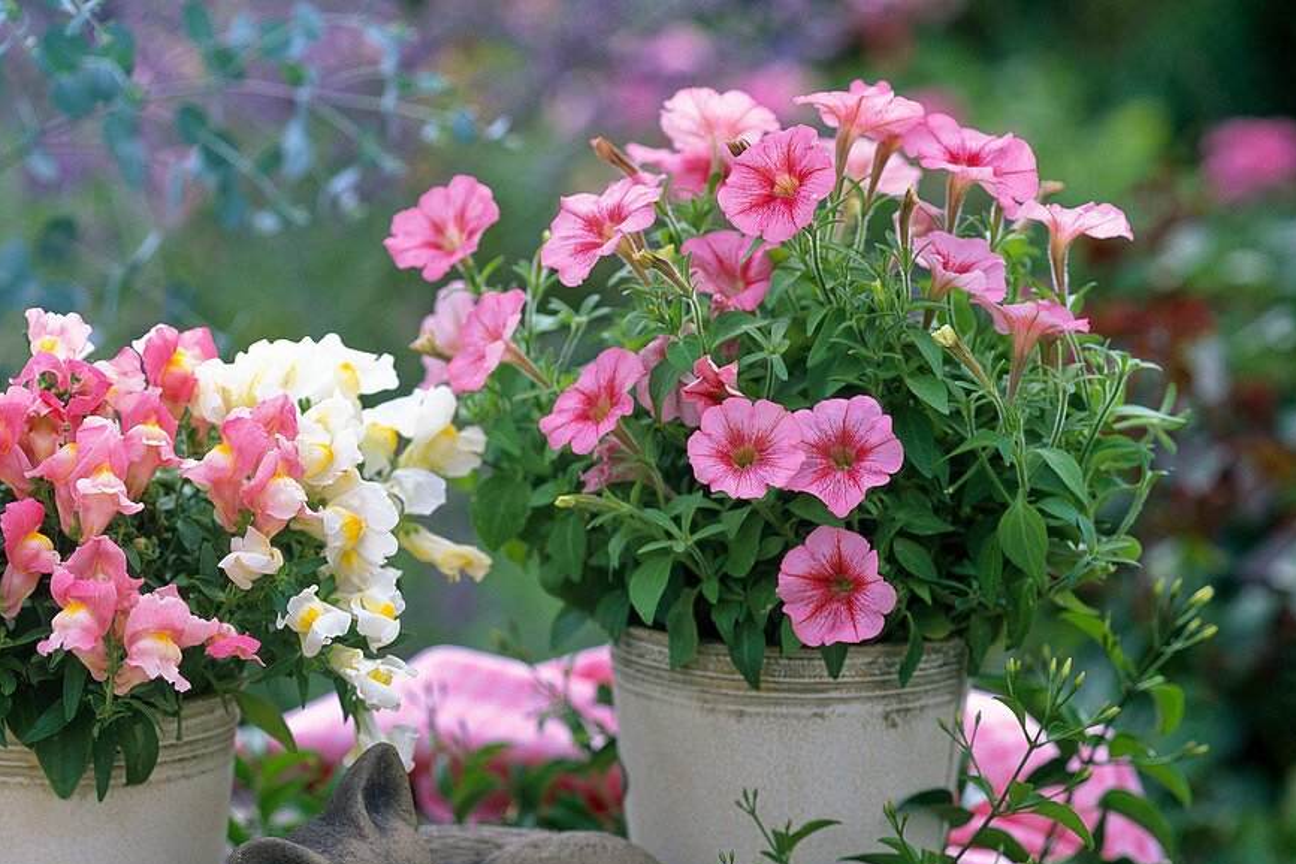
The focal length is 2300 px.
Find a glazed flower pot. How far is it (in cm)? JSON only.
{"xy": [778, 757], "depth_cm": 113.0}
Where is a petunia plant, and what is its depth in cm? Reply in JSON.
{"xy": [794, 383], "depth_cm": 109.0}
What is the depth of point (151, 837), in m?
1.109
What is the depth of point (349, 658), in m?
1.075
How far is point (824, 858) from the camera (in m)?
1.141
